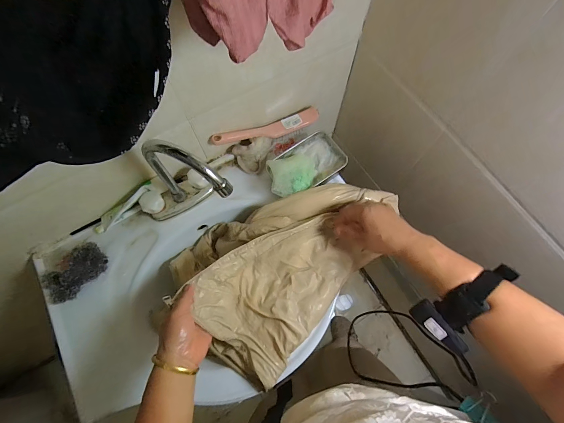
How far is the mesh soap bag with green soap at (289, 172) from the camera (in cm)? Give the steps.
Edge pixels: (271, 183), (317, 171)
Real size ≈ 9.2 cm
Apparent size = √((317 − 271)² + (183 − 171)²) = 48 px
Focal length ≈ 290 px
Distance = focal length × real size / apparent size = 290 × 9.2 / 48 = 55.6 cm
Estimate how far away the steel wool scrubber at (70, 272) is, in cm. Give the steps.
Edge pixels: (49, 300), (103, 252)
Real size ≈ 13.3 cm
Apparent size = √((103 − 49)² + (300 − 252)²) = 72 px
Distance = focal length × real size / apparent size = 290 × 13.3 / 72 = 53.6 cm
